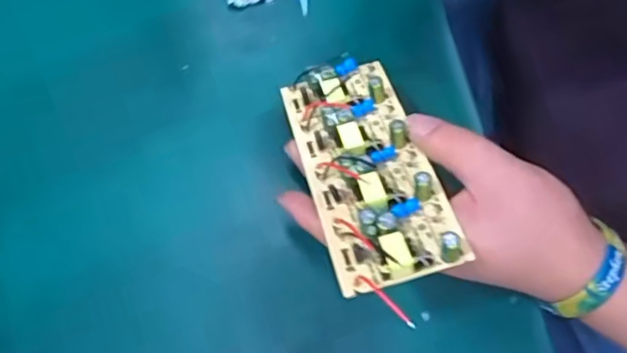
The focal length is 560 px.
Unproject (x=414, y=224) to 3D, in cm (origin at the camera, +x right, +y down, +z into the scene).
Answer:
(4.7, 2.2, 26.3)

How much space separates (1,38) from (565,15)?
14.18 inches

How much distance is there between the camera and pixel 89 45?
1.264 ft

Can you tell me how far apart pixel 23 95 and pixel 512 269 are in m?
0.327

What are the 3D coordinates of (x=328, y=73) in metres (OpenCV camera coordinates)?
(0.009, -0.058, 0.317)

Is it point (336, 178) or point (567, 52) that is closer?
point (336, 178)

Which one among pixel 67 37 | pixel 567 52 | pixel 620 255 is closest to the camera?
pixel 620 255

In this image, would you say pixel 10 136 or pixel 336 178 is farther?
pixel 10 136

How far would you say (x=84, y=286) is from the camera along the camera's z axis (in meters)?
0.375

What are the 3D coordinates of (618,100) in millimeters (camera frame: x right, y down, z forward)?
(172, -43, 316)

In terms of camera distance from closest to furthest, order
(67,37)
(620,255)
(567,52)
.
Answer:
(620,255) → (567,52) → (67,37)

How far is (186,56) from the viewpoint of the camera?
0.389 metres

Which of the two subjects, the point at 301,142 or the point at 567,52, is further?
the point at 567,52

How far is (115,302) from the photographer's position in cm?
37.4

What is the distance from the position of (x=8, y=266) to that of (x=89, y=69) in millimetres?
142

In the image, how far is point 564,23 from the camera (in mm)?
340

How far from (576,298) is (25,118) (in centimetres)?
35.3

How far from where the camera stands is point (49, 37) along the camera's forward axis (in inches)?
14.98

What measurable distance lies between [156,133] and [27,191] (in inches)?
3.67

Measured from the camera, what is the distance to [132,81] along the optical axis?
1.282 feet

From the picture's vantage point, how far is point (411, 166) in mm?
284

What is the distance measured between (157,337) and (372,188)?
0.632 ft

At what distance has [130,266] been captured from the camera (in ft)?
1.246
